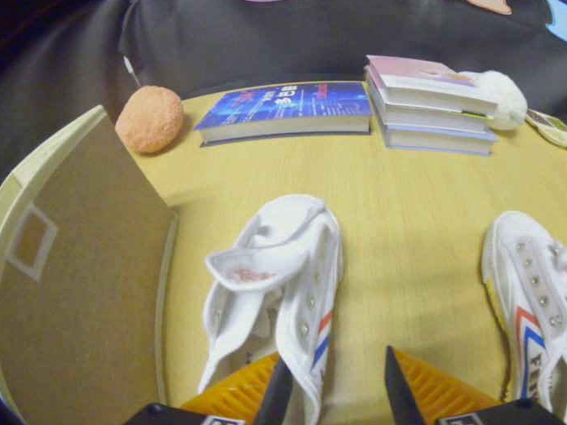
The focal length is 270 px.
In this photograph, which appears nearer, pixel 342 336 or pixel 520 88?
pixel 342 336

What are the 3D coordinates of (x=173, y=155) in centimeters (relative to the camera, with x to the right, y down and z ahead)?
(-18.8, -11.4, 41.7)

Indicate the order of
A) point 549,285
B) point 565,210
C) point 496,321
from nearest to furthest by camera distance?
1. point 549,285
2. point 496,321
3. point 565,210

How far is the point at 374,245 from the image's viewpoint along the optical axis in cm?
23.9

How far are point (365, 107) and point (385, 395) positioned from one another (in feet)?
1.32

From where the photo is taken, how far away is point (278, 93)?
44.2 centimetres

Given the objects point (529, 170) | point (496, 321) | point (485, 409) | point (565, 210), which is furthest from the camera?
point (529, 170)

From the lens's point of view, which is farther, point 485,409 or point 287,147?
point 287,147

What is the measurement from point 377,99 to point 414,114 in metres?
0.07

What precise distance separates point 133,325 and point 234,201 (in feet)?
0.61

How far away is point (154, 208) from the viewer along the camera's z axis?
264 mm

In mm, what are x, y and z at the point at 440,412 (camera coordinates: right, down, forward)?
(52, 80, 56)

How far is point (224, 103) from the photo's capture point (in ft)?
1.49

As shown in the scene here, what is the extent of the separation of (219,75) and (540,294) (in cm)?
85.3

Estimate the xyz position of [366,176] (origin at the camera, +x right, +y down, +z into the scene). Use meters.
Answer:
(0.098, -0.052, 0.311)

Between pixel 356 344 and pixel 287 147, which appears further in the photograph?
pixel 287 147

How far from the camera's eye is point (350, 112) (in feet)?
1.15

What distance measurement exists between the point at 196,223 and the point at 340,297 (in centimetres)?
18.2

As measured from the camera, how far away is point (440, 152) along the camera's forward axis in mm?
335

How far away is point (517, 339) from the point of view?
0.12 meters

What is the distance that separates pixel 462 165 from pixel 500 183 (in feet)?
0.20

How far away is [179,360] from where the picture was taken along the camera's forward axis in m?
0.18

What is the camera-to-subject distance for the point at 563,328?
0.273 ft
